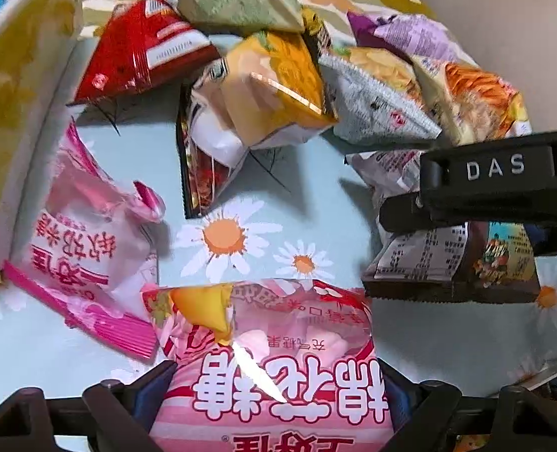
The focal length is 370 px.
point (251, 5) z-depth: 204 mm
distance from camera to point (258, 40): 207 mm
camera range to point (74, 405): 81 mm
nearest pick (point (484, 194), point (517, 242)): point (484, 194)
